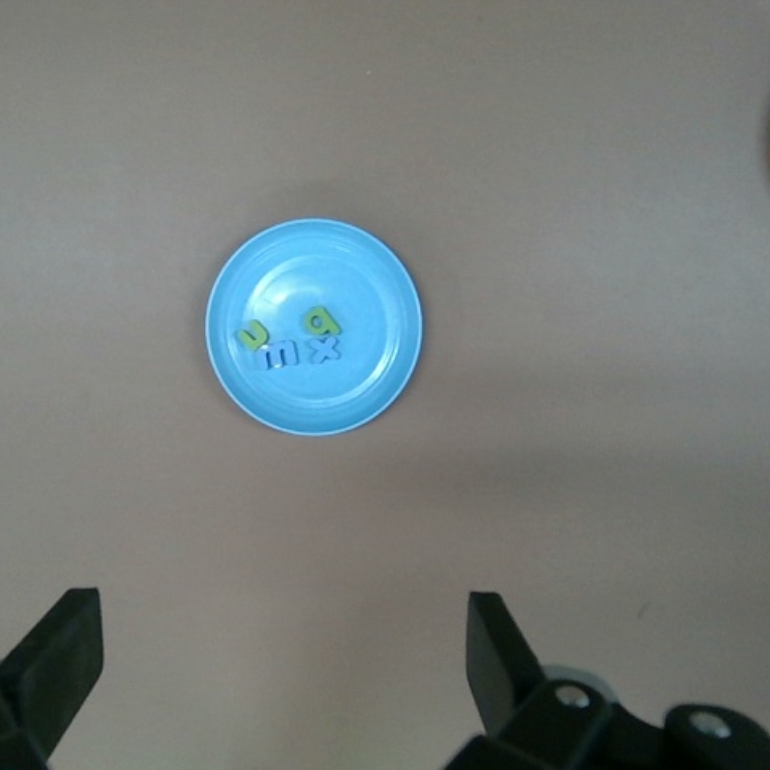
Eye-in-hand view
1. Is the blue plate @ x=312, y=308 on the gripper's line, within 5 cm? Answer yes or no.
no
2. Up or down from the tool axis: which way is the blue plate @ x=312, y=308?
up
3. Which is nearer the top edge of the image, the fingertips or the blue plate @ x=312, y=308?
the blue plate @ x=312, y=308
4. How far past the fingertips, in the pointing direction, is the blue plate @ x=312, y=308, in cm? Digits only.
43.7
